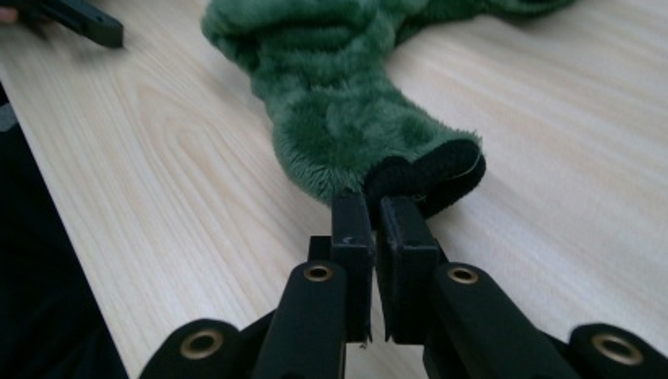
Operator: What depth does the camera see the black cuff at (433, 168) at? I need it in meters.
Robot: Somewhere near 0.099 meters.
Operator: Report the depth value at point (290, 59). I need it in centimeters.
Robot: Estimated at 16.9 centimeters.
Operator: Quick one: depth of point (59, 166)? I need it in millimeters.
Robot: 194 millimeters, roughly.
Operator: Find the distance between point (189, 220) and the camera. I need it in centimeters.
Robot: I'd estimate 16.1 centimeters.
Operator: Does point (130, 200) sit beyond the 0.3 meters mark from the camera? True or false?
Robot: false
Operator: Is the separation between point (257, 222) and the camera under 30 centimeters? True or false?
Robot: true
